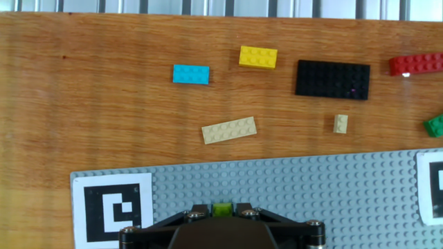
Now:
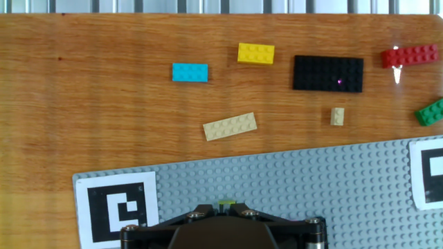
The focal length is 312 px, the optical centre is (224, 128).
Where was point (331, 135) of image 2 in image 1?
[333, 143]
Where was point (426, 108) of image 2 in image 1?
[435, 119]
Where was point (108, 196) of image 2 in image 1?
[104, 195]
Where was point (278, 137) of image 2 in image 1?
[278, 143]
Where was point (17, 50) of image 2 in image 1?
[24, 48]
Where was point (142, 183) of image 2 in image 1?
[138, 184]
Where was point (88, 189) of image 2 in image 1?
[85, 188]
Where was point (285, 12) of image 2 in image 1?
[290, 16]
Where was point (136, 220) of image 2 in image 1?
[131, 222]
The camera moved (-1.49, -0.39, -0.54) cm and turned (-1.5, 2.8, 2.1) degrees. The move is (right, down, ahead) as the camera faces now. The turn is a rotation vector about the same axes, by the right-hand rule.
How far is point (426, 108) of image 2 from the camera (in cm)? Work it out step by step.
Same point in image 1: (435, 119)
Lens distortion: small
Without the rotation = (435, 119) rotated by (1.5, -2.8, -2.1) degrees = (413, 104)
Disparity in x = 413 − 426 = -13 px
Pixels from centre = 413 − 224 = 189 px
Depth = (focal length × move right − pixels from centre × move ahead) ÷ disparity = (312 × (-1.49) − 189 × (-0.54)) ÷ (-13) = (-464.88 − (-102.06)) ÷ (-13) = -362.82 ÷ (-13) = 27.9 cm
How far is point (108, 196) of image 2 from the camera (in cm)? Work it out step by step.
Same point in image 1: (104, 195)
Lens distortion: small
Without the rotation = (104, 195) rotated by (1.5, -2.8, -2.1) degrees = (89, 192)
Disparity in x = 89 − 108 = -19 px
Pixels from centre = 89 − 224 = -135 px
Depth = (focal length × move right − pixels from centre × move ahead) ÷ disparity = (312 × (-1.49) − (-135) × (-0.54)) ÷ (-19) = (-464.88 − 72.9) ÷ (-19) = -537.78 ÷ (-19) = 28.3 cm
